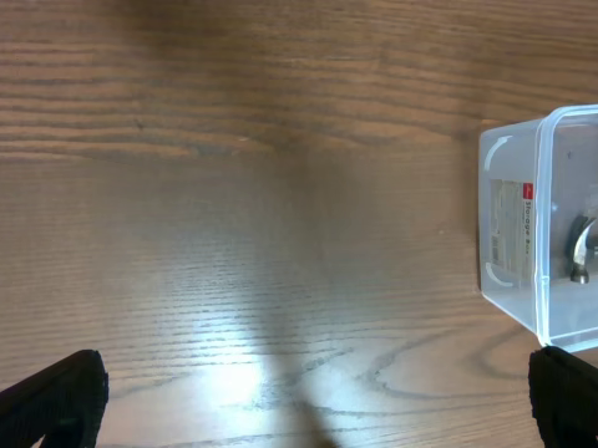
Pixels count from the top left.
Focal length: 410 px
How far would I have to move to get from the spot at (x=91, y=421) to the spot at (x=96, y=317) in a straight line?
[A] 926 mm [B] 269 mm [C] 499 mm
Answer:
B
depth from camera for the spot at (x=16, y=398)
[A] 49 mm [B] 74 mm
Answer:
B
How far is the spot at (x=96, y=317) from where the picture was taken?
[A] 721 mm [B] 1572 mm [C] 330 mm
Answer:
C
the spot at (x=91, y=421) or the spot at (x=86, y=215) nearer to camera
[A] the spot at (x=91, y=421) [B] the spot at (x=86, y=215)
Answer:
A
